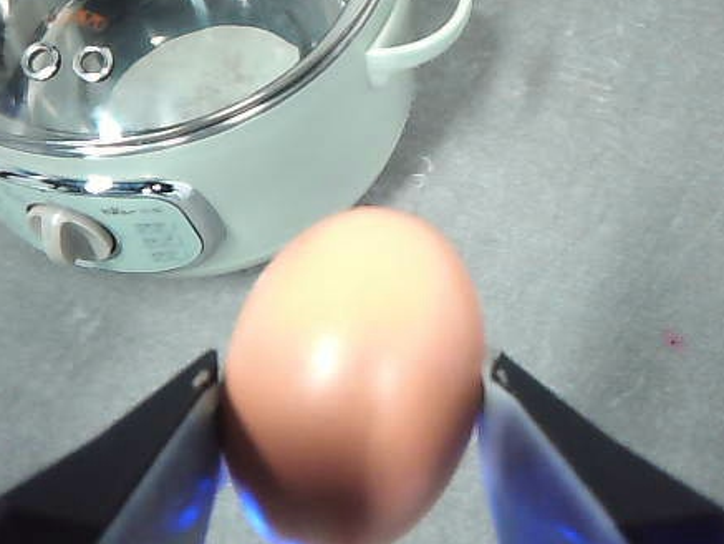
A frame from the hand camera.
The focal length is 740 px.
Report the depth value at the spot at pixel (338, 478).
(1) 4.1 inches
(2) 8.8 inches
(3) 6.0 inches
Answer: 1
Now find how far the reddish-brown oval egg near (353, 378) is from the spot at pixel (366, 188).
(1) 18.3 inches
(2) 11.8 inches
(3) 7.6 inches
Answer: 2
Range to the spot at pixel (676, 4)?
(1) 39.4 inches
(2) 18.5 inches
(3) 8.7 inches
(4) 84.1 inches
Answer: 2
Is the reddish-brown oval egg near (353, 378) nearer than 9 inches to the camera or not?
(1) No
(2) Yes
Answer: 2
